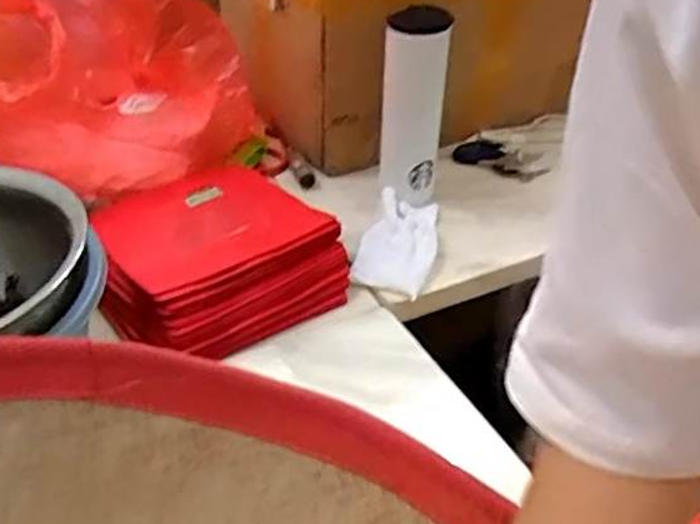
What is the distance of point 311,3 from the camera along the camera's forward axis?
84.8cm

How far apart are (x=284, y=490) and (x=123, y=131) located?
0.542 m

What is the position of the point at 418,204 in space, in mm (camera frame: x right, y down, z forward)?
(82, -68, 919)

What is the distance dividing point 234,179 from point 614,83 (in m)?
0.696

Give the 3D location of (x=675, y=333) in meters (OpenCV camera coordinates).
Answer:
(0.129, 0.030, 0.294)

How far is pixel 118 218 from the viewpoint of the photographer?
2.711ft

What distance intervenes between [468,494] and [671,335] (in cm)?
21.6

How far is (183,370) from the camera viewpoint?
18.99 inches

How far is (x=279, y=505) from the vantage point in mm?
487

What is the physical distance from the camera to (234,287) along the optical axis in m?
0.714

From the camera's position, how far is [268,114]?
105.8 centimetres

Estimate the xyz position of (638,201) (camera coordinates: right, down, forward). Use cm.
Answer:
(10.7, -2.1, 28.4)

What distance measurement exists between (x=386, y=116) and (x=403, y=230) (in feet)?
0.437

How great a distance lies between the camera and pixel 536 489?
14.68 inches

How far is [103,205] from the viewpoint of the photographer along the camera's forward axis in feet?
2.788

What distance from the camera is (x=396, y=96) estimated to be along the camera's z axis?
85.7 centimetres

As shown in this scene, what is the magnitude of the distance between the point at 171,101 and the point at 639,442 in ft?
2.512
